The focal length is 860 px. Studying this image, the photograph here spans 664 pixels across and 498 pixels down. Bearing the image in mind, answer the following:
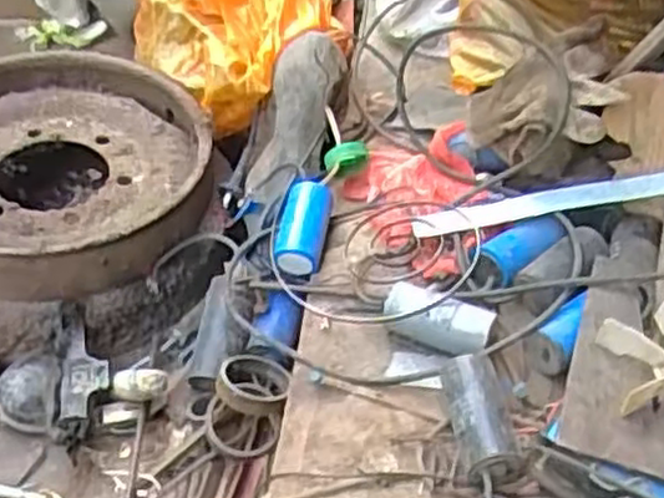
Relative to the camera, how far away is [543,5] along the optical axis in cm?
106.5

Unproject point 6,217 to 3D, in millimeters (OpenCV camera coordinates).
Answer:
(-407, -40, 1086)

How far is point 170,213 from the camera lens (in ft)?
3.378

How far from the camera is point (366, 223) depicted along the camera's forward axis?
983 mm

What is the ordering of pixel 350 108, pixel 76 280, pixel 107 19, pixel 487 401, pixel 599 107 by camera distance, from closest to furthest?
pixel 487 401 → pixel 599 107 → pixel 76 280 → pixel 350 108 → pixel 107 19

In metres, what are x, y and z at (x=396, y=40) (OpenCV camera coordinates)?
(0.097, -0.311, 1.281)

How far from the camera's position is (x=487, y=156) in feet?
3.240

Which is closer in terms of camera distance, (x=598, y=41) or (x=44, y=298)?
(x=598, y=41)

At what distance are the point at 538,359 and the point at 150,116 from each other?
68.1 cm

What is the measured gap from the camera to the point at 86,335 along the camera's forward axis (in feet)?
3.363

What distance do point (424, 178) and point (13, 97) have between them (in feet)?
2.102

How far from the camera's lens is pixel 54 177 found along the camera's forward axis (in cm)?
132.8

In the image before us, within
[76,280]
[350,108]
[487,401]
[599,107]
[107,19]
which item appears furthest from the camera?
[107,19]

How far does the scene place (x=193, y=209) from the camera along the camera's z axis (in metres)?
1.062

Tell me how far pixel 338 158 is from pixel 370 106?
165mm

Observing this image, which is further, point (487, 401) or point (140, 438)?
point (140, 438)

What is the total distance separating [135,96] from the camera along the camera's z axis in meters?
1.246

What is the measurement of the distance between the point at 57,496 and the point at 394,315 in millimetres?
399

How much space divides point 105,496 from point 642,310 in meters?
0.576

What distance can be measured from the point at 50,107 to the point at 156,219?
356 millimetres

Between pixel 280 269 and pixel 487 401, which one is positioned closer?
pixel 487 401

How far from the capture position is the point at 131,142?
1213mm

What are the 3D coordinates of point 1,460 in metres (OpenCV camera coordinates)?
(-0.356, 0.228, 0.935)
